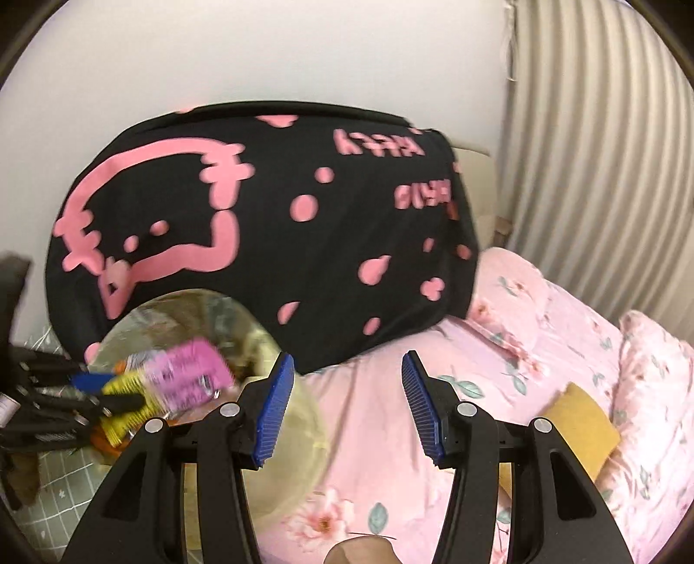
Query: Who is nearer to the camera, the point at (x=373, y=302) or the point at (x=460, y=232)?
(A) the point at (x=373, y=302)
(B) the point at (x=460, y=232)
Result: (A) the point at (x=373, y=302)
